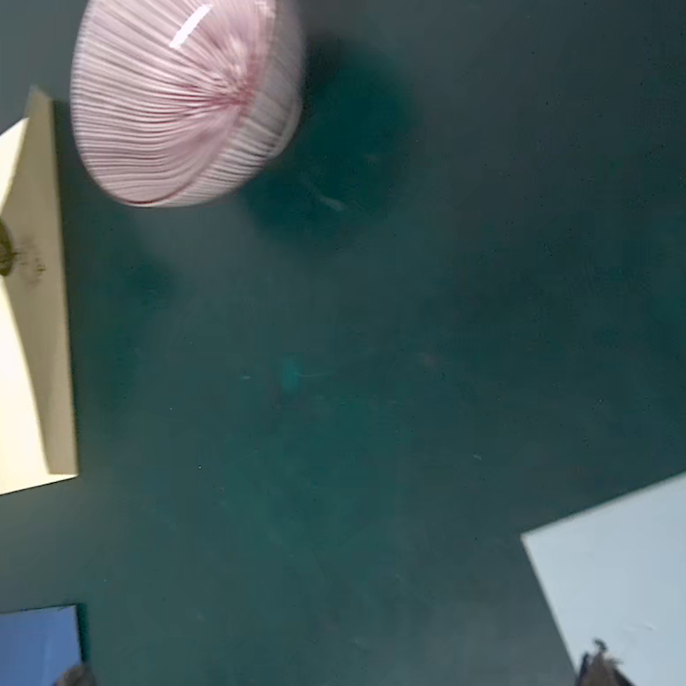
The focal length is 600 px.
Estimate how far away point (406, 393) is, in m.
0.230
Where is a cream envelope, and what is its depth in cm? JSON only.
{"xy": [18, 320], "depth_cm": 31.5}
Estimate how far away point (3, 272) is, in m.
0.305
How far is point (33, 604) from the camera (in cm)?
35.1
